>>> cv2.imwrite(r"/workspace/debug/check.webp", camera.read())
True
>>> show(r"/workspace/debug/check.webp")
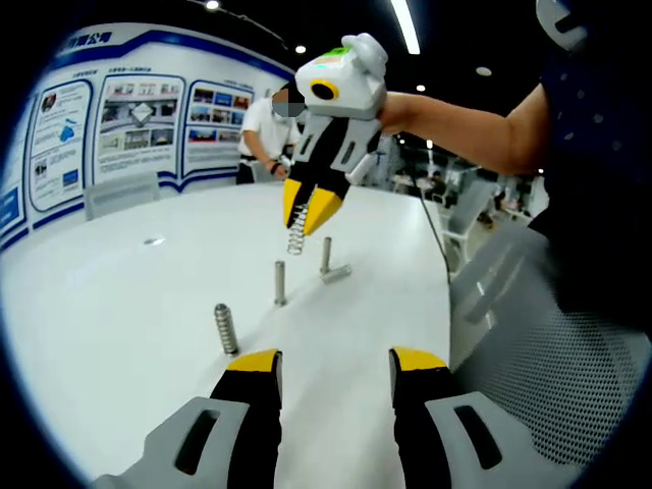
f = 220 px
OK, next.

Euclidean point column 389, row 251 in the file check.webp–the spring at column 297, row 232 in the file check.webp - 0.31 metres
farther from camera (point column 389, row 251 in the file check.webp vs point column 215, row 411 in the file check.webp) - point column 389, row 251 in the file check.webp
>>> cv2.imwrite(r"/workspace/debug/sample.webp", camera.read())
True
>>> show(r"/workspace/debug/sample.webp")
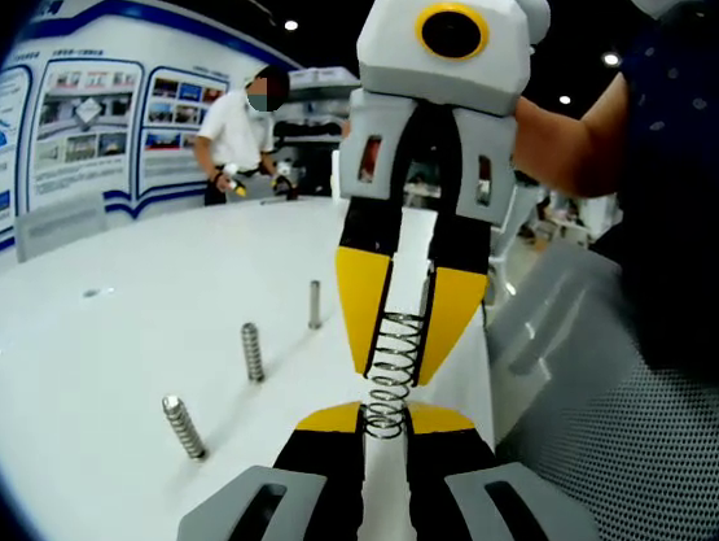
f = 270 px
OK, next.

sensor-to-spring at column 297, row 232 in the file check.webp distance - 0.21 metres
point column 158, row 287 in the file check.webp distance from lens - 0.24 metres
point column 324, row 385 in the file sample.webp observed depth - 0.24 metres
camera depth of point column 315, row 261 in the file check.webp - 0.39 metres
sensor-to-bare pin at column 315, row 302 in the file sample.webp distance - 0.31 metres
